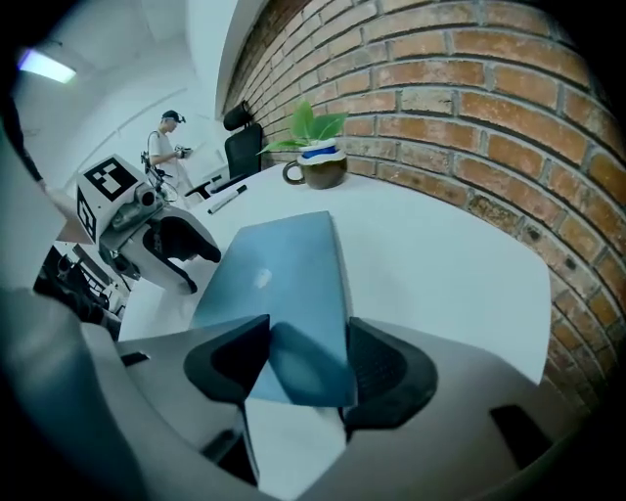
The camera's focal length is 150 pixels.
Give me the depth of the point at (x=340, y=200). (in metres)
0.246 m
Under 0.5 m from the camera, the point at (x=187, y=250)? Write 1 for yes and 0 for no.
1
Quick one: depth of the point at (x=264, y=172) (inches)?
20.9 in
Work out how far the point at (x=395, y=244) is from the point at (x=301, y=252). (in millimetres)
105 mm
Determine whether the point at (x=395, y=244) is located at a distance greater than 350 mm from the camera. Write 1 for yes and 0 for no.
0
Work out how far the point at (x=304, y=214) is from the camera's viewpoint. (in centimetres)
17.6 cm
